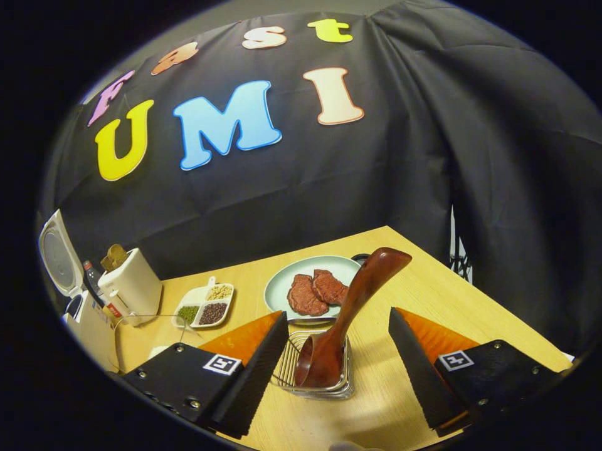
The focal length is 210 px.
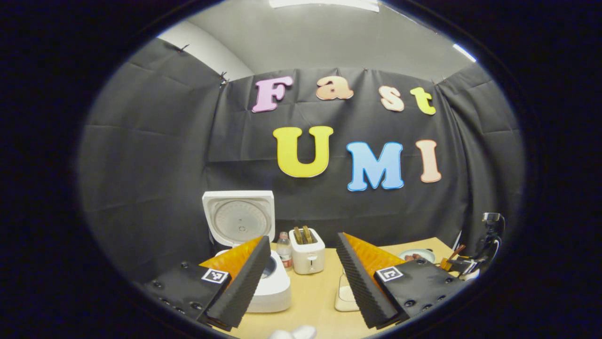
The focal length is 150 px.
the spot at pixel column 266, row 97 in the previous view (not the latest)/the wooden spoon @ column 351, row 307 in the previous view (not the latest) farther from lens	the spot at pixel column 266, row 97 in the previous view (not the latest)
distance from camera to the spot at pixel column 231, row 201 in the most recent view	48.4 centimetres
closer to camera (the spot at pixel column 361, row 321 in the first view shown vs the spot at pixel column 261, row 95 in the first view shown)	the spot at pixel column 361, row 321 in the first view shown
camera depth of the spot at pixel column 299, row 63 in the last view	216.9 centimetres
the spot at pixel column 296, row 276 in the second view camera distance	51.9 centimetres
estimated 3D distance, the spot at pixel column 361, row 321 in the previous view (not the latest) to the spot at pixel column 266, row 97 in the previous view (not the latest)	74.9 centimetres
